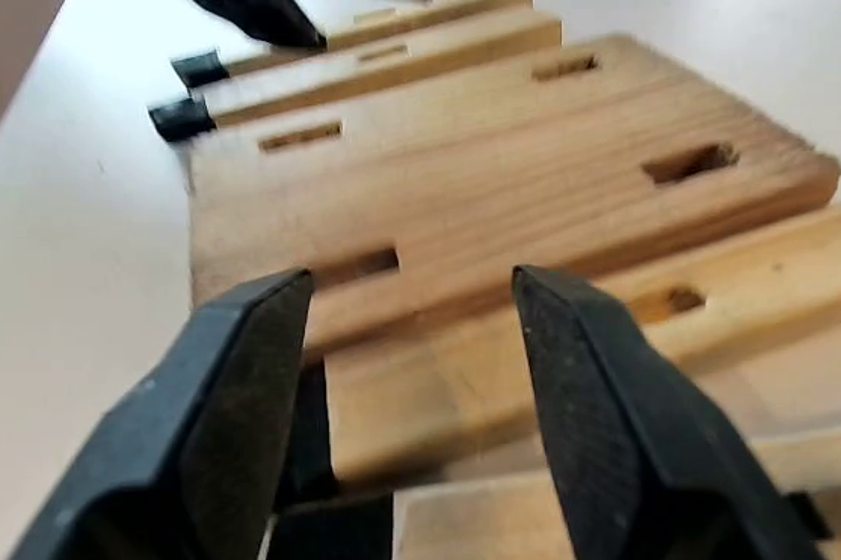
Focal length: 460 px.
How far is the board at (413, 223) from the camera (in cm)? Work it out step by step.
Real span ≈ 22.4 cm
Endpoints: (194, 292), (759, 116)
Span in pixels = √((759 - 194)² + (292 - 116)²) = 592 px
Distance from the camera = focal length · real span / span in pixels = 460 · 22.4 / 592 = 17.4 cm
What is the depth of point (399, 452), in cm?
11.3
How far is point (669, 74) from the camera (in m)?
0.212
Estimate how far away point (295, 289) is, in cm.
9.1
